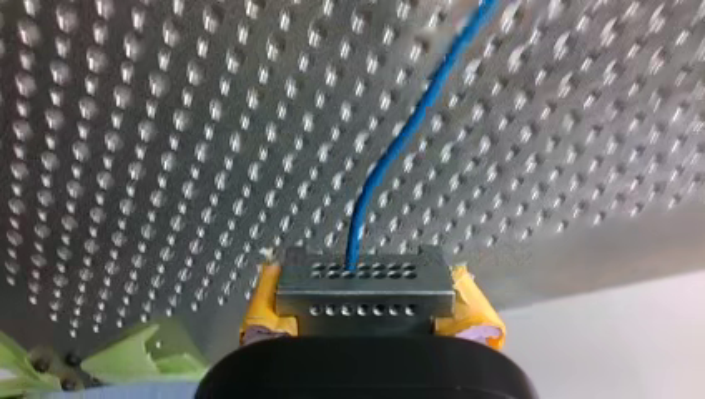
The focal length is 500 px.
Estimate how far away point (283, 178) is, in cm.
27.5
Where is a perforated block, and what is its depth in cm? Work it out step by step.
Position in the image: (366, 281)
Endpoints: (276, 297), (450, 288)
Span in the image = sqrt((450 - 276)**2 + (297 - 288)**2) = 174 px
Real span ~ 4.0 cm
Depth = focal length * real span / span in the image = 500 * 4.0 / 174 = 11.5 cm
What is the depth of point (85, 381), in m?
0.408
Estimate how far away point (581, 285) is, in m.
0.324
